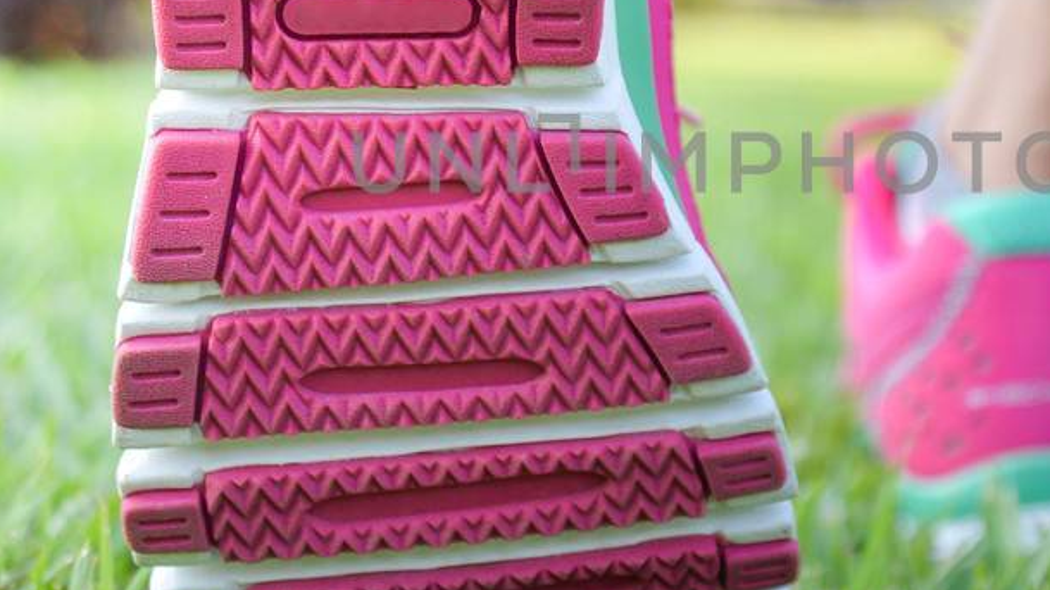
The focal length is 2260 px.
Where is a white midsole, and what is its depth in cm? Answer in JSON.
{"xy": [425, 442], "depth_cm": 33.4}
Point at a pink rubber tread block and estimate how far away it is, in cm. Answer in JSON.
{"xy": [452, 497], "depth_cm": 34.1}
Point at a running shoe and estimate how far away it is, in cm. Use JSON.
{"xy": [421, 11], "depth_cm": 33.2}
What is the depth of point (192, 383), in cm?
32.4
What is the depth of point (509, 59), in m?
0.334
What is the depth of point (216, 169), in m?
0.324
